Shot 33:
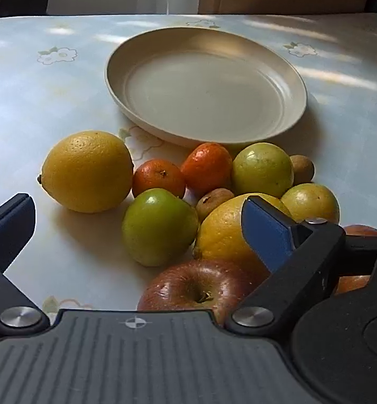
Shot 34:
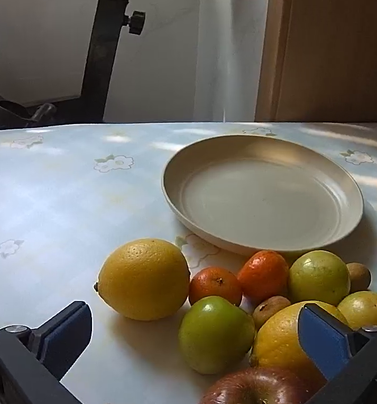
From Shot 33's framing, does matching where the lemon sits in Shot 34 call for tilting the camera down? no
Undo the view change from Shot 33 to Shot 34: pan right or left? right
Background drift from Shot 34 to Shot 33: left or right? left
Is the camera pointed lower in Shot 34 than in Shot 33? no
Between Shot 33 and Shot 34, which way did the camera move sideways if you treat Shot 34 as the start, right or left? right
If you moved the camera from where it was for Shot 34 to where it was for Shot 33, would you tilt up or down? down
